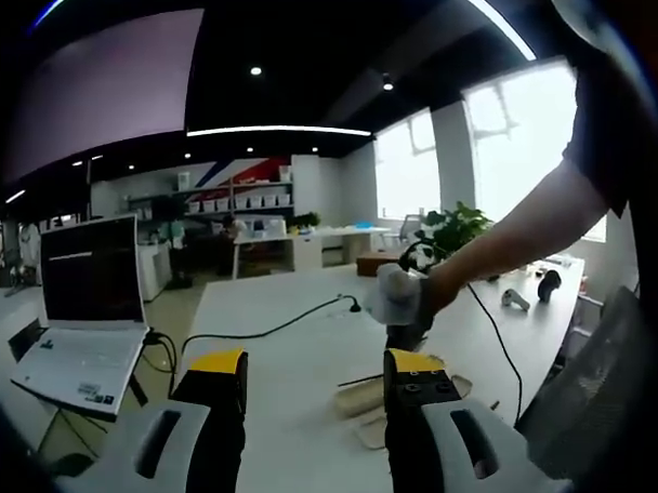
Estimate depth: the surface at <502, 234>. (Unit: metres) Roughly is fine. Approximately 0.2m.
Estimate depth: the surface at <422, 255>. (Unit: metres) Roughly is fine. Approximately 1.1m.
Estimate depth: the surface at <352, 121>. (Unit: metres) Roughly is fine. Approximately 4.3m.
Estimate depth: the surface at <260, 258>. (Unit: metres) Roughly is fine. Approximately 4.6m.
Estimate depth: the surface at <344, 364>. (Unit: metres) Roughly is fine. Approximately 0.5m.
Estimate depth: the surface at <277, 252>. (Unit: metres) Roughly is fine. Approximately 4.8m.
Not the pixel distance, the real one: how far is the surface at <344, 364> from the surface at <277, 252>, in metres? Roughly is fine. Roughly 4.4m in a straight line.
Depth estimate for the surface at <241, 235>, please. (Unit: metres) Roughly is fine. The depth is 3.6m.
